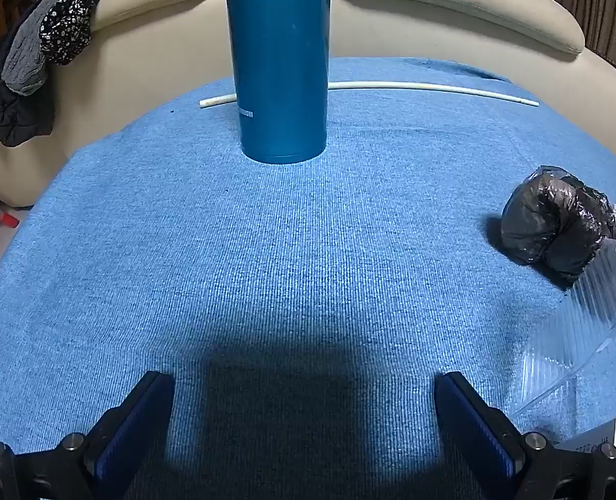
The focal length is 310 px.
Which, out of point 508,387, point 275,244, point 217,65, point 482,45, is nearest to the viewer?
point 508,387

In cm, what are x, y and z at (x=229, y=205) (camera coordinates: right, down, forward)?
(-4.6, -2.7, 18.1)

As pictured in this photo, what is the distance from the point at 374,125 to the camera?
0.262 meters

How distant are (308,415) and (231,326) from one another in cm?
5.0

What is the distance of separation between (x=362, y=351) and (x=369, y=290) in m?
0.031

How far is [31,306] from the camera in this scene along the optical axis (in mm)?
127

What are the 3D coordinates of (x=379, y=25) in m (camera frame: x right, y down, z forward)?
(0.129, -0.412, 0.451)

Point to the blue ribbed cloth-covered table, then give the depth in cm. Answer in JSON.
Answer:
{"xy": [251, 267], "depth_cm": 14.9}

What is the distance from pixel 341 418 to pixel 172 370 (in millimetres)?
70

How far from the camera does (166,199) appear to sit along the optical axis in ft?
0.612

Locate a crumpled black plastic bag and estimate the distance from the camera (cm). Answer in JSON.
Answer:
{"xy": [552, 221], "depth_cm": 12.4}

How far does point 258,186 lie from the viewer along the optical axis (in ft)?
0.637

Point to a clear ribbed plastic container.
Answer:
(608, 338)

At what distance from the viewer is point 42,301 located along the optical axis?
13.0cm

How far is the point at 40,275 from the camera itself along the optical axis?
0.143 m

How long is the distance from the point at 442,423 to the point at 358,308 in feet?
0.200

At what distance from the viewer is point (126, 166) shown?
0.220m

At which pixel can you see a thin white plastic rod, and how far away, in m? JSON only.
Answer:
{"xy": [430, 87], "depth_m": 0.359}

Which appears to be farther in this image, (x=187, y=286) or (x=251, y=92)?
(x=251, y=92)

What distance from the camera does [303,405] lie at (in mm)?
105

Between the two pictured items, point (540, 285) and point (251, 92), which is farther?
point (251, 92)
